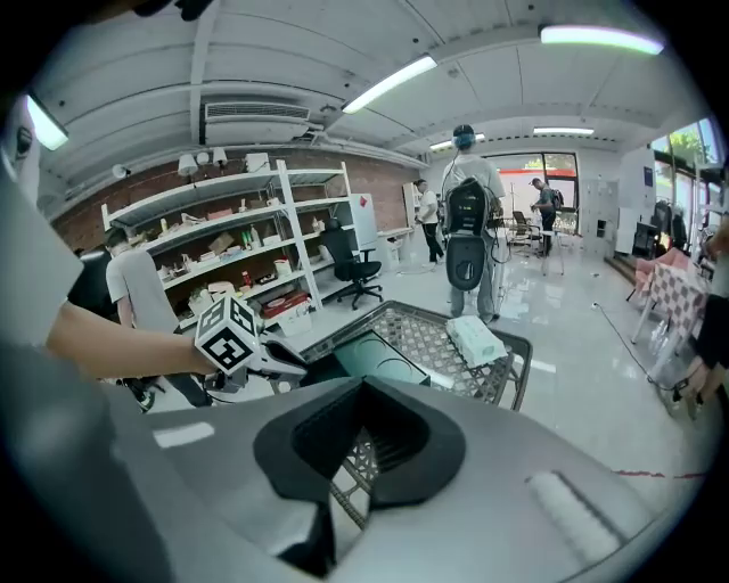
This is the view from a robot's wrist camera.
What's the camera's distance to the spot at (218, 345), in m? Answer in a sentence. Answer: I'd say 0.20 m.
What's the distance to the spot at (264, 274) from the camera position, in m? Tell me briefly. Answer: 2.25 m, roughly.
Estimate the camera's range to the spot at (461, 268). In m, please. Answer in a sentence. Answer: The depth is 1.29 m.
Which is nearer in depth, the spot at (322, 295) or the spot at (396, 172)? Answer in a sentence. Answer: The spot at (322, 295) is in front.
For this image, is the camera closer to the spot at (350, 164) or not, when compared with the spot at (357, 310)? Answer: No.
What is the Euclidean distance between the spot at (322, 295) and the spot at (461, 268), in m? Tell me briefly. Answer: Approximately 1.85 m.
